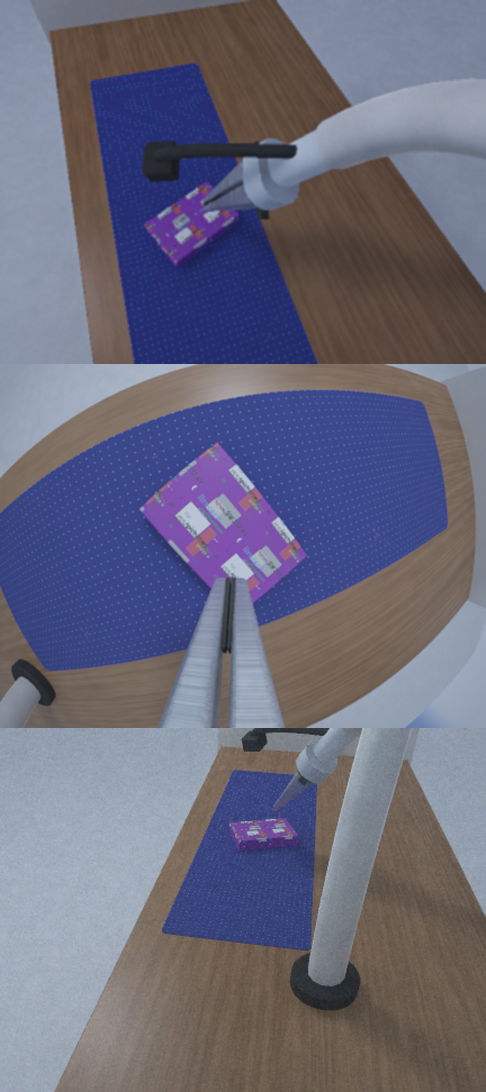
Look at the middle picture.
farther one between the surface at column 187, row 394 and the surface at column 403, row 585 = surface at column 403, row 585
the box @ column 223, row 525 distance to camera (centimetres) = 15.8
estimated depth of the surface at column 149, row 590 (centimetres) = 17.9
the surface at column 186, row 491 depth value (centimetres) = 14.8
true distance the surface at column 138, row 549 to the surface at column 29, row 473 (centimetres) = 16.8
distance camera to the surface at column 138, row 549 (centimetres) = 17.1
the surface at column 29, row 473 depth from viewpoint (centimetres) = 13.3
